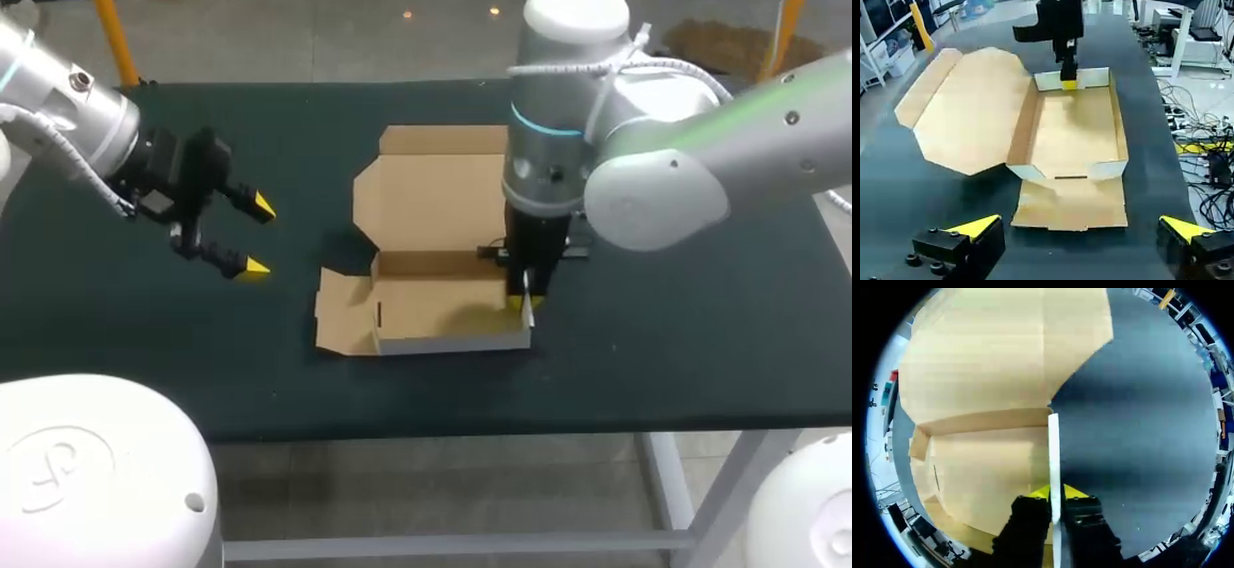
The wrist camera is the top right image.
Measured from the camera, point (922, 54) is 269 centimeters away.
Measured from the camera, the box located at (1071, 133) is 35 centimeters away.
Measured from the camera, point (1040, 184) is 30 centimeters away.
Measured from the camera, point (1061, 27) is 29 centimeters away.
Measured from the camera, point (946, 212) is 30 centimeters away.
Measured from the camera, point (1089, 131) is 35 centimeters away.
